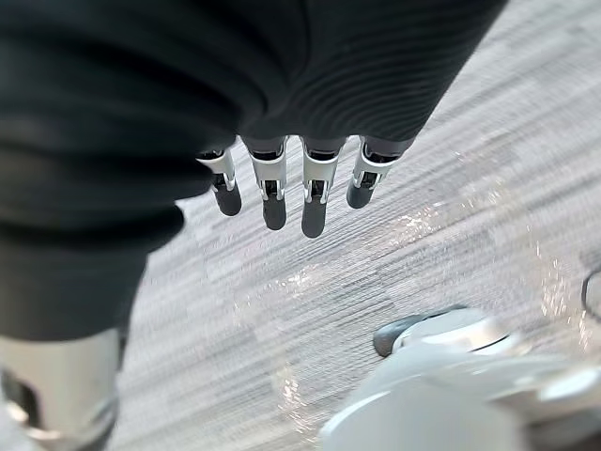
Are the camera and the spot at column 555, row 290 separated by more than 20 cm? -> Yes
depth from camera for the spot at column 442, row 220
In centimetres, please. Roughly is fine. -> 53 cm
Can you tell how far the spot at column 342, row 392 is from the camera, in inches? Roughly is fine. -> 21 in
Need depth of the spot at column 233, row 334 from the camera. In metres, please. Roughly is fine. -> 0.63 m
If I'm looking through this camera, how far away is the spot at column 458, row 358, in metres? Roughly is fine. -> 0.17 m
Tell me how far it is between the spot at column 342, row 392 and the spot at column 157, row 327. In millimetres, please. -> 482 mm
